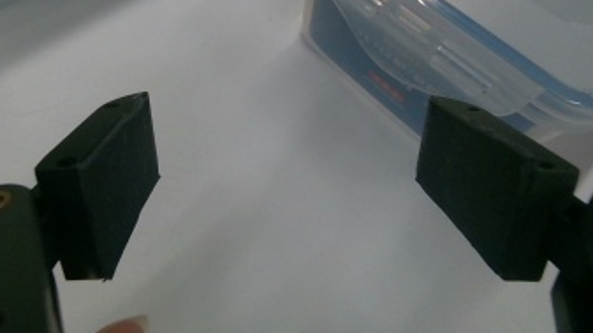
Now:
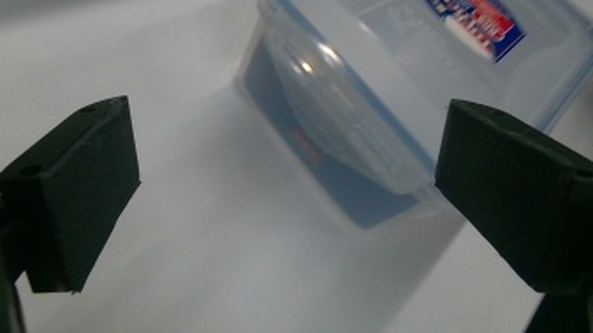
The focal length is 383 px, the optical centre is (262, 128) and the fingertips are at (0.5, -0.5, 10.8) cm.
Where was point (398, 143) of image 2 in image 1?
[491, 57]
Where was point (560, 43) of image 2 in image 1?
out of view
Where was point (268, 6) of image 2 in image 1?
out of view
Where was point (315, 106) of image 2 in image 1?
[387, 38]
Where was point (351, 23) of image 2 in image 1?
out of view
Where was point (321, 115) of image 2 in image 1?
[395, 47]
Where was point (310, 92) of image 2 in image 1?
[378, 23]
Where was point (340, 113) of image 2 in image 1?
[416, 38]
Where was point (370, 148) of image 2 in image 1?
[458, 71]
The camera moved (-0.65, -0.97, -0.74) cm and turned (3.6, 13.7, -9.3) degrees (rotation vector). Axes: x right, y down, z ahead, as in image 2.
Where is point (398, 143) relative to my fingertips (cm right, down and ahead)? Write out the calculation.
In image 1: (491, 57)
Lens distortion: small
Without the rotation = (491, 57) rotated by (-3.6, -13.7, 9.3) degrees = (385, 114)
Disparity in y = 114 − 143 = -29 px
Pixels from centre = 114 − 128 = -14 px
Depth = (focal length × move down − pixels from centre × move ahead) ÷ disparity = (383 × (-0.97) − (-14) × (-0.74)) ÷ (-29) = (-371.51 − 10.36) ÷ (-29) = -381.87 ÷ (-29) = 13.2 cm
Right of the camera = (x − centre x) × depth ÷ focal length = (398 − 262) × 13.2 ÷ 383 = 4.7 cm
Down from the camera = (y − centre y) × depth ÷ focal length = (143 − 128) × 13.2 ÷ 383 = 0.5 cm
Offset = (right, down, depth) − fingertips = (4.7, 0.5, 13.2) − (0.5, -0.5, 10.8) = (4.2, 1.0, 2.4) cm
Would the fingertips close on that exact spot? no
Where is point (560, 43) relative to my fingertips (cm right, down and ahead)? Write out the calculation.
In image 1: out of view, so can't triangulate
Depth ≈ 20.3 cm
Right of the camera ≈ 16.0 cm
Down from the camera ≈ -4.6 cm
Offset = (right, down, depth) − fingertips = (16.0, -4.6, 20.3) − (0.5, -0.5, 10.8) = (15.5, -4.1, 9.5) cm
Would the fingertips close on that exact spot? no
